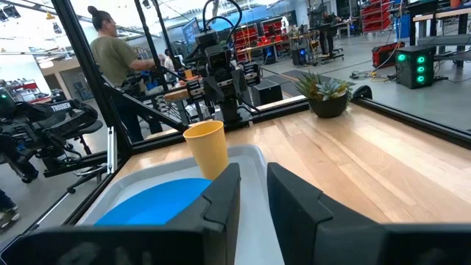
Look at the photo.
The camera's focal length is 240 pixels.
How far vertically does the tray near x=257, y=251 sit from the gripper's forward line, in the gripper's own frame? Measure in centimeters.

I'd say 20.7 centimetres down.

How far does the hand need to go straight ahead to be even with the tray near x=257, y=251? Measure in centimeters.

That'd be 14.9 centimetres.

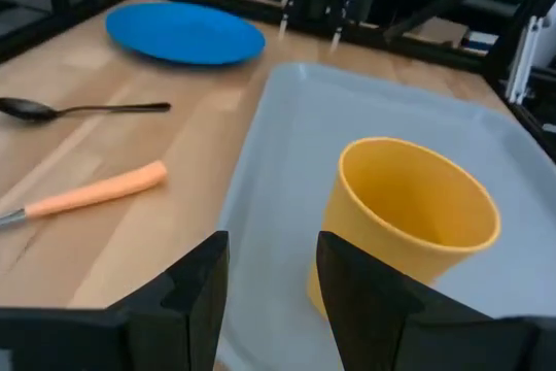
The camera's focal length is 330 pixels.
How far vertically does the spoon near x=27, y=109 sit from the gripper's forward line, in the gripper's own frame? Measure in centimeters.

I'd say 1.9 centimetres up.

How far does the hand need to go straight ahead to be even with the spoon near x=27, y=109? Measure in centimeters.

That'd be 22.2 centimetres.

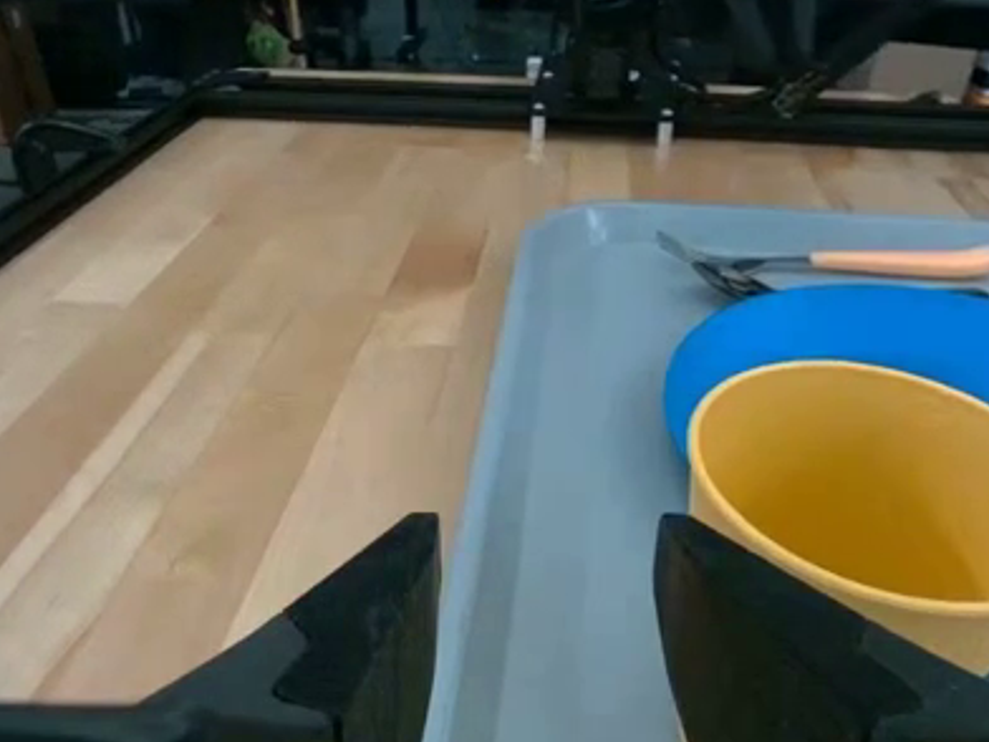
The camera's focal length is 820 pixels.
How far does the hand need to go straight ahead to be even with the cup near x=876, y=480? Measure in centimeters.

That'd be 9.4 centimetres.

